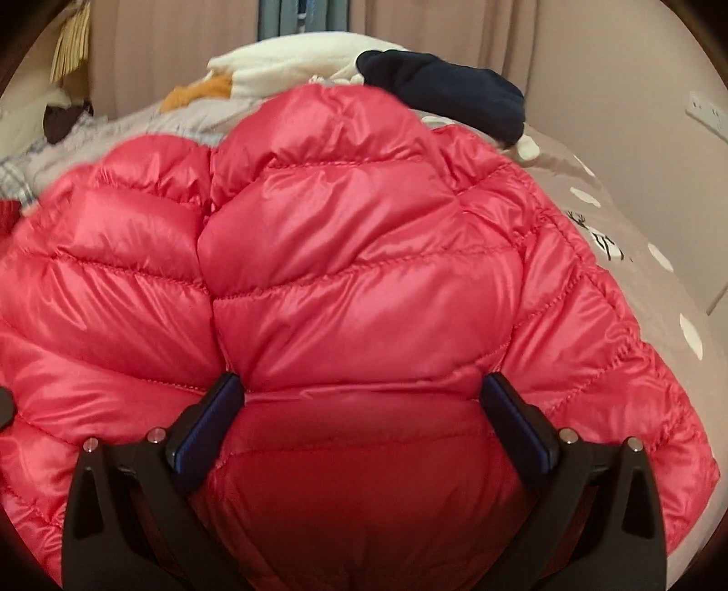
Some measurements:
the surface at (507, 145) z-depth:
38 cm.
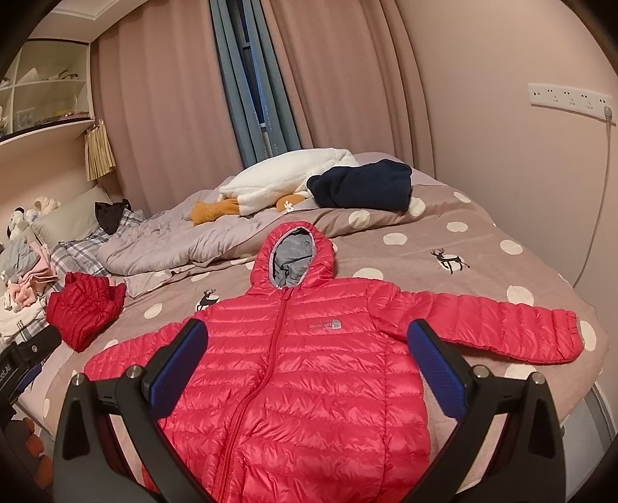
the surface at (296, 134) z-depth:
120 cm.
